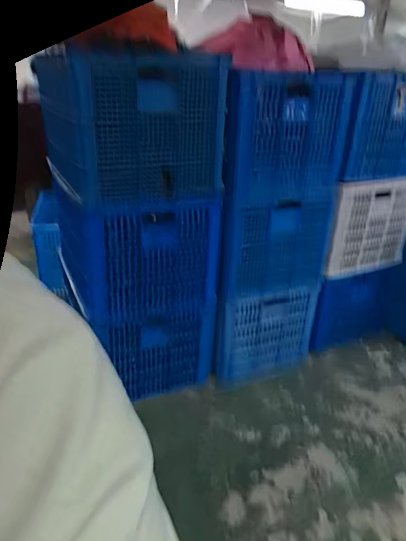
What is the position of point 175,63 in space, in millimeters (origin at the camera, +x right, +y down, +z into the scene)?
(-72, -541, 1131)

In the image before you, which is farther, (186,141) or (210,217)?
(210,217)

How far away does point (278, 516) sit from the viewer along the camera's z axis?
4.133 feet

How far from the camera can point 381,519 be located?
1265 millimetres

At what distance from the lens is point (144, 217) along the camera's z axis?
1295mm

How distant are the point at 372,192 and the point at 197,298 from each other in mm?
835

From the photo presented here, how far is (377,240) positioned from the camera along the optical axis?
6.106 feet

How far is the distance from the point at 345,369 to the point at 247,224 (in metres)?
0.88

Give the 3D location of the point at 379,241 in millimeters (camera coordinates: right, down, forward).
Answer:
(760, -126, 1863)

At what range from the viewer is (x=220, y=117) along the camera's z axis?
1.20 metres

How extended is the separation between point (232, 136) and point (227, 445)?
3.315 ft

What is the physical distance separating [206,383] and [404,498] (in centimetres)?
74.5

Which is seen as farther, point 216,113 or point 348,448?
point 348,448

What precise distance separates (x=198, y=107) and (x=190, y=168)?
17.5 cm

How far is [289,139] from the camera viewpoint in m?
1.39

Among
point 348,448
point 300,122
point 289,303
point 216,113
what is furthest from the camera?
point 289,303

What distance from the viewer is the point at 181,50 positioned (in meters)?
1.14

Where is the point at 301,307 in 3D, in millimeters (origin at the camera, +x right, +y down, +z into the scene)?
(408, 156, 1795)

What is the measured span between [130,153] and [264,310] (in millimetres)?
842

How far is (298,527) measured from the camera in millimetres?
1231

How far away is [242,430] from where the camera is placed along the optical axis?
151.6cm

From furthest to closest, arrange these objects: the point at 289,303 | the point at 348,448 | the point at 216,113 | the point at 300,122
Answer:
the point at 289,303, the point at 348,448, the point at 300,122, the point at 216,113
